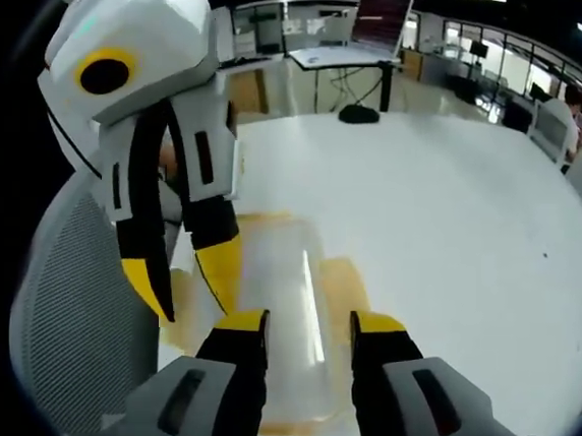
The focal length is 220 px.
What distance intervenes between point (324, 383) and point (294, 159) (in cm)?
33.6

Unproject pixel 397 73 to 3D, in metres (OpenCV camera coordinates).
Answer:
(2.349, -3.298, 3.640)

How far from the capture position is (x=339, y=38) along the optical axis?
3816 millimetres

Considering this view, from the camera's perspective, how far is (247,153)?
0.40 metres

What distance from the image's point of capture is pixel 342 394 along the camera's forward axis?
0.455 ft

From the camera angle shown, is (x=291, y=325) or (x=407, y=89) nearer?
(x=291, y=325)

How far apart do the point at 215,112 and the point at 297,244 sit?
0.613 feet

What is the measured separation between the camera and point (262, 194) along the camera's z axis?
1.043 feet

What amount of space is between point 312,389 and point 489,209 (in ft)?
1.19

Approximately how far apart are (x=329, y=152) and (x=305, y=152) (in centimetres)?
4.3

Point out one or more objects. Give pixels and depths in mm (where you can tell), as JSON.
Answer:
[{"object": "monitor", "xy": [379, 21]}, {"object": "table", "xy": [460, 234], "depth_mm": 225}, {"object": "chair", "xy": [73, 305]}, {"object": "yellow latch", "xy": [343, 278], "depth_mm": 215}, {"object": "container", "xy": [297, 274], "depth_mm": 226}]

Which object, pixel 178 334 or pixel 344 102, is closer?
pixel 178 334

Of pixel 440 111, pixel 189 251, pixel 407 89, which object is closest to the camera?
pixel 189 251

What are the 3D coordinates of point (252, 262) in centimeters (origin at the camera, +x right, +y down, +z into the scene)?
(-4.4, 5.1, 24.3)

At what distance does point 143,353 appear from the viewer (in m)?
0.19

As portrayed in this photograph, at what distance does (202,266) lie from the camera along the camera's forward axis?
10.2 centimetres

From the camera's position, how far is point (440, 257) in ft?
0.69

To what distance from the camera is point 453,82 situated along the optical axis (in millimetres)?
2936
